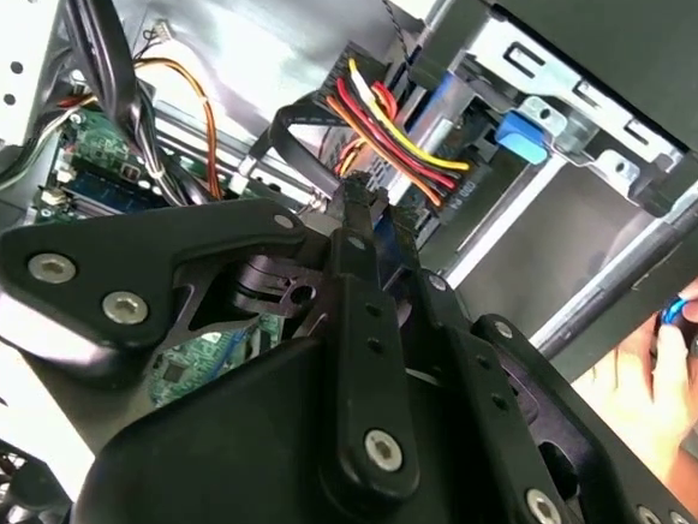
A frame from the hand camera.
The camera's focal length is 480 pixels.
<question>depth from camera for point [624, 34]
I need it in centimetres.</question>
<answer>The depth is 12.6 centimetres.</answer>
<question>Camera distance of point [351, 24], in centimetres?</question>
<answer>Approximately 27.4 centimetres.</answer>
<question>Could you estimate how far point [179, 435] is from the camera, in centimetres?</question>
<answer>6.0 centimetres.</answer>
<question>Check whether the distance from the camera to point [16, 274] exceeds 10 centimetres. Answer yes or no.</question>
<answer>no</answer>
